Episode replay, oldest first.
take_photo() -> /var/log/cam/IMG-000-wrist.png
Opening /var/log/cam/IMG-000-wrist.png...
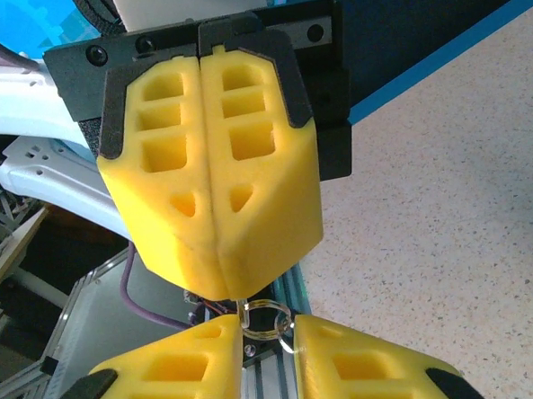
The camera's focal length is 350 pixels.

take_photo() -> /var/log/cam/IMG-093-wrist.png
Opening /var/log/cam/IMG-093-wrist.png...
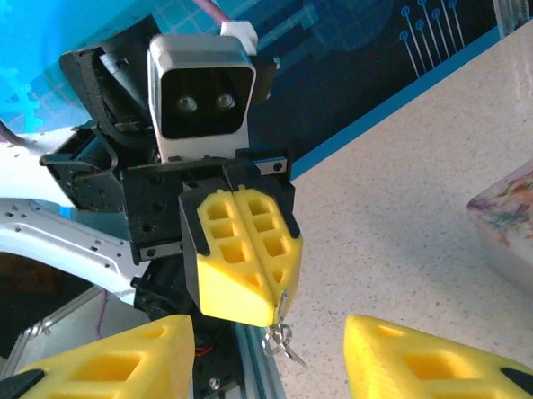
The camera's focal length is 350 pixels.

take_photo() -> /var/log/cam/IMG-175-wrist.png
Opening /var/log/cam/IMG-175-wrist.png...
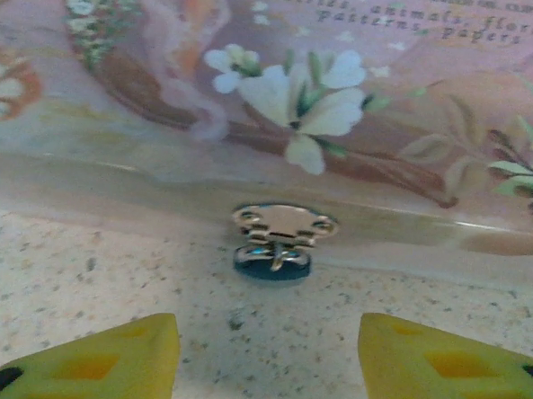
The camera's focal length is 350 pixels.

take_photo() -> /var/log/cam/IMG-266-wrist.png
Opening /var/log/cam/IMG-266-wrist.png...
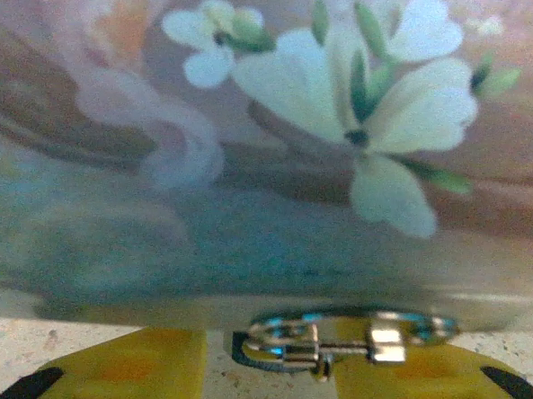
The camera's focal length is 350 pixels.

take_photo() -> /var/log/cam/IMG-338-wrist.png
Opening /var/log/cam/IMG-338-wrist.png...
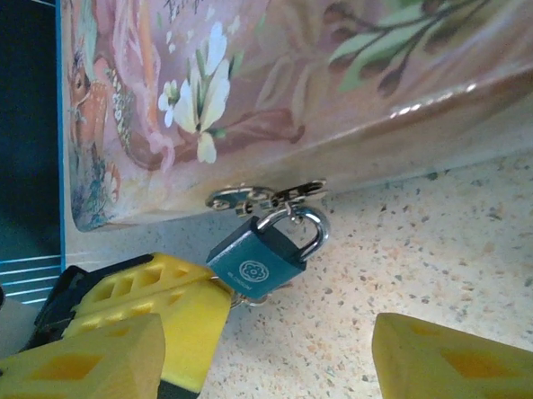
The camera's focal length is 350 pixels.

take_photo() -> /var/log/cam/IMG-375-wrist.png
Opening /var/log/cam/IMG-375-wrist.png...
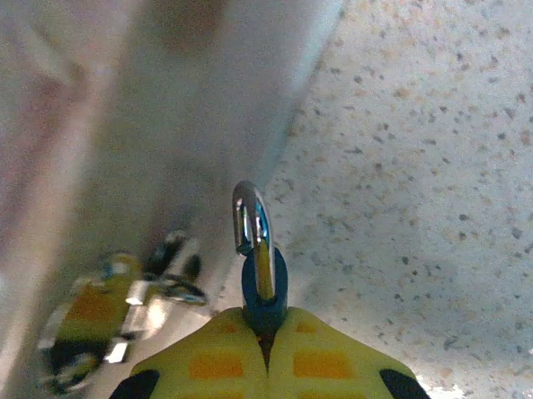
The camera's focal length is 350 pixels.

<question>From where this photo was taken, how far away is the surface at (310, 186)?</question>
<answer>11.8 cm</answer>
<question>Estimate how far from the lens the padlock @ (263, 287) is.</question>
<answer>8.1 cm</answer>
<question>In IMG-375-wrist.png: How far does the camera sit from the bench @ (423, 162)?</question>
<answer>10.8 cm</answer>
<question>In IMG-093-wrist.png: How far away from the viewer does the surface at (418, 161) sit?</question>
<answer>54.7 cm</answer>
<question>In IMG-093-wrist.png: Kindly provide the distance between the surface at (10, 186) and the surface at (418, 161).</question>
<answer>52.8 cm</answer>
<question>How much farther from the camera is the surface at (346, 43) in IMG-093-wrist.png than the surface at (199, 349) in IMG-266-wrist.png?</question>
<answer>59.7 cm</answer>
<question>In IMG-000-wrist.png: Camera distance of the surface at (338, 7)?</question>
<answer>12.4 cm</answer>
